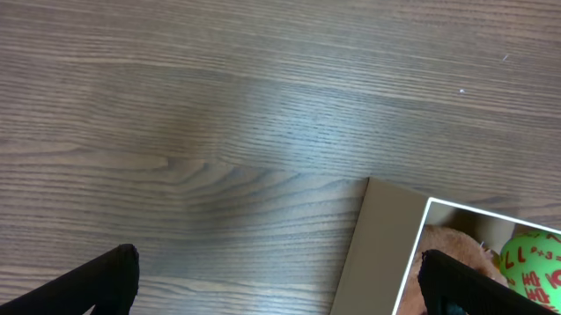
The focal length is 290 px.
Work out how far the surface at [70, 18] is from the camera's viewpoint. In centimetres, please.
26.7
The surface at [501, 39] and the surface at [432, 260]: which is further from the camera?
surface at [501, 39]
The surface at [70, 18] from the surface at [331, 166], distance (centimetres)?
28.9
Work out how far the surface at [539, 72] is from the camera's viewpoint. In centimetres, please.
31.1
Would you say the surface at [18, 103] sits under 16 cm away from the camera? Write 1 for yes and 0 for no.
0
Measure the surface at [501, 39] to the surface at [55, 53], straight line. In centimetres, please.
45.3
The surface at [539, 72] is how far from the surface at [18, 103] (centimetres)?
53.6
